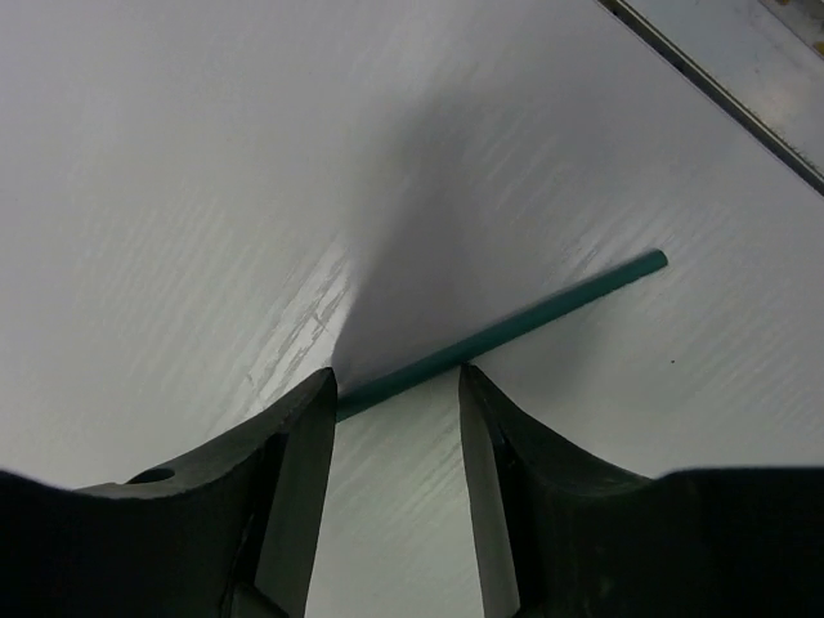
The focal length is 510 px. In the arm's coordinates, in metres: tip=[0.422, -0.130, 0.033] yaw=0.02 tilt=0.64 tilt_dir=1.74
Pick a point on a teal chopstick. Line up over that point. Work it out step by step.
Teal chopstick: pixel (571, 299)
Where the gripper would land: (399, 371)
Error right in the picture ~ 0.049 m
Error up in the picture ~ 0.023 m
Picture right, in the arm's axes = (cos(yaw), sin(yaw)) = (cos(0.02), sin(0.02)) = (1.000, 0.020)
Picture up, in the arm's axes = (-sin(yaw), cos(yaw)) = (-0.020, 1.000)
Move = error right * picture right + error up * picture up = 0.049 * (1.000, 0.020) + 0.023 * (-0.020, 1.000) = (0.049, 0.024) m
Target = tip + move = (0.422, -0.130) + (0.049, 0.024) = (0.471, -0.106) m
Distance to move = sqrt(0.049**2 + 0.024**2) = 0.055 m
Lined up before moving (within 0.02 m)? 0.055 >= 0.02, so no
